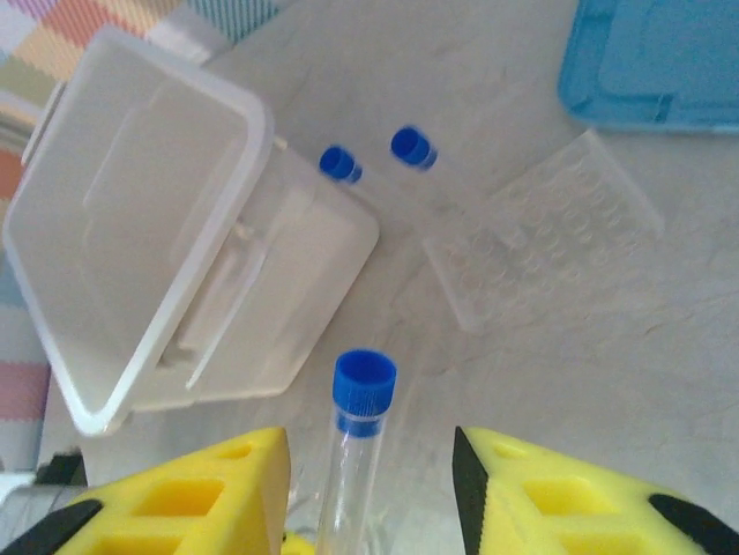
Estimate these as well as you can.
Sideways distance, fingertips to the blue lid at (650, 66)? Tell me briefly. Answer: 18.9 centimeters right or so.
Sideways distance, fingertips to the blue cap at (411, 147)? Tell me briefly. Answer: 1.9 centimeters right or so.
Determine the axial distance between the fingertips and the blue lid at (650, 66). Tell me briefly. Answer: Still 26.5 centimeters.
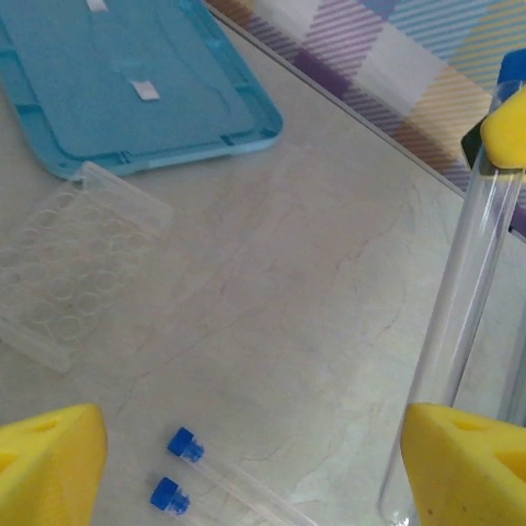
Sideways distance, fingertips to the small white label at (145, 88)? Tell me briefly. Answer: 10.3 centimeters left or so.
Determine the axial distance between the fingertips and the small white label at (145, 88). Tell me briefly. Answer: Still 38.6 centimeters.
